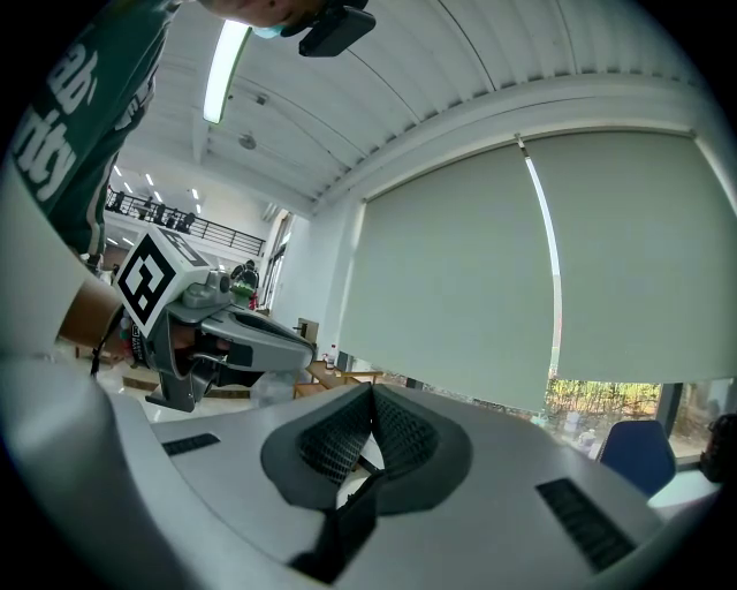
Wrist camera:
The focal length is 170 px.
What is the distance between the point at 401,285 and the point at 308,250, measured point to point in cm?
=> 185 cm
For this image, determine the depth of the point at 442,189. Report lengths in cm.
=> 138 cm
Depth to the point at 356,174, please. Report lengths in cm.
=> 193 cm
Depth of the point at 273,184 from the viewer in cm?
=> 227 cm
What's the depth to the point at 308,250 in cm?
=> 267 cm
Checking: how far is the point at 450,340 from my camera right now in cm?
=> 109 cm
